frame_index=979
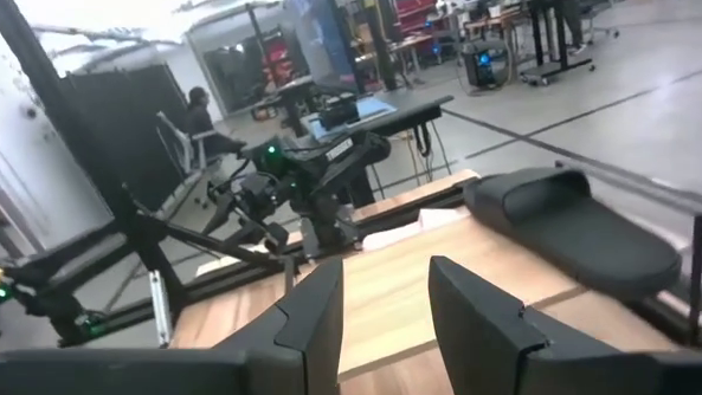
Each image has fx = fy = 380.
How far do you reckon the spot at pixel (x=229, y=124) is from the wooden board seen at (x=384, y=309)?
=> Estimated: 4.40 metres.
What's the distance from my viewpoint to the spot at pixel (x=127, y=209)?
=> 0.74 metres.
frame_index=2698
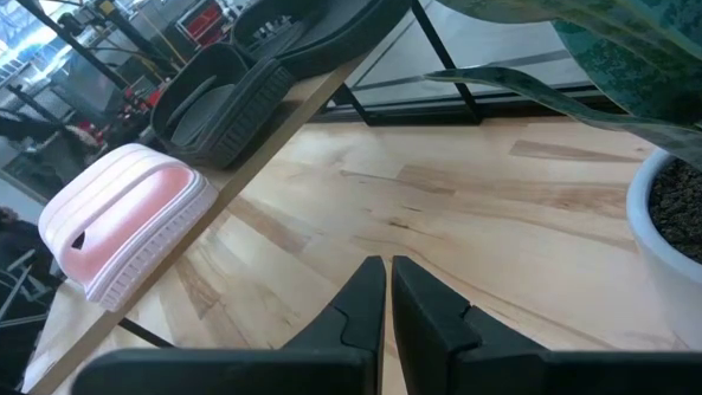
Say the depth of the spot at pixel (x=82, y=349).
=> About 0.24 metres from the camera.
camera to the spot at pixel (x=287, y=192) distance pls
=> Around 0.59 metres.
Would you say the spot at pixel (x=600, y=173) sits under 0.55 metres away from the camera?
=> Yes
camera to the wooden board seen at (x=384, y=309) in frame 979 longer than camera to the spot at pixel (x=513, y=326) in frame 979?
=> Yes
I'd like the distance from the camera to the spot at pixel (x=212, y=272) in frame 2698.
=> I'd estimate 0.56 metres.
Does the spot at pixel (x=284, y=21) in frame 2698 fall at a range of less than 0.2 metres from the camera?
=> No
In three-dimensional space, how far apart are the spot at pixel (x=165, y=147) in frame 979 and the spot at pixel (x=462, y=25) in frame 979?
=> Best guess: 4.50 metres.
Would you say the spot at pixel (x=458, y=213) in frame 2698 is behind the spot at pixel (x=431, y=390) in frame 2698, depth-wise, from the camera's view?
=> Yes
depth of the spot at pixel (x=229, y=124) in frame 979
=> I'd estimate 4.46 metres.
